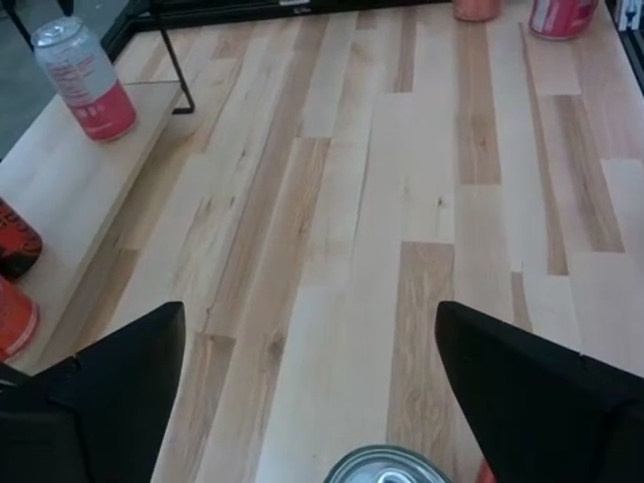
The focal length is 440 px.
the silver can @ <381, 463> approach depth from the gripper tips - 2 inches.
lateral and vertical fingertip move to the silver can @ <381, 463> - Right: 2 inches, then down: 4 inches.
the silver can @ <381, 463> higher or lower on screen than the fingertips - Lower.
